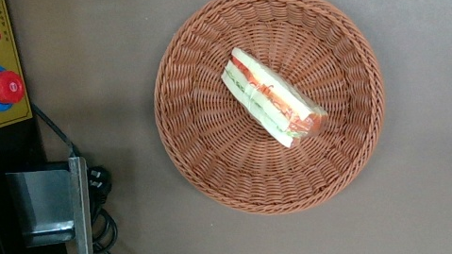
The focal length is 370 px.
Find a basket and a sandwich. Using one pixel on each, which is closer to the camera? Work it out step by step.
Basket: at (205, 154), depth: about 52.1 cm
Sandwich: at (271, 97), depth: about 41.8 cm
Comparison: 41.8 < 52.1
Closer to the camera: sandwich
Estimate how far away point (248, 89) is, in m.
0.437
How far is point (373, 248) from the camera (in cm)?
56.9
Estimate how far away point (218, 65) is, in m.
0.496
